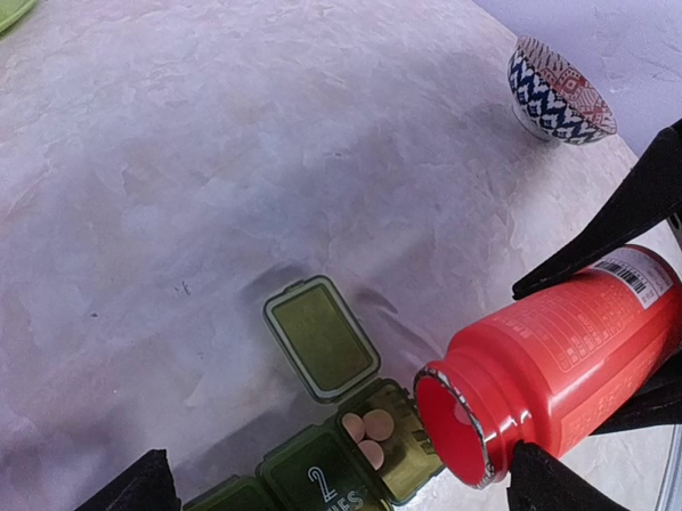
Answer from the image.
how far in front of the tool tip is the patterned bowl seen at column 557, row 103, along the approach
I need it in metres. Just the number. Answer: 0.219
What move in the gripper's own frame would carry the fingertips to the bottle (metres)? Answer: 0.050 to the right, 0.024 up and 0.009 forward
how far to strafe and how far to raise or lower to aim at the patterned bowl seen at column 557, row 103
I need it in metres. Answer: 0.165 to the right and 0.091 up
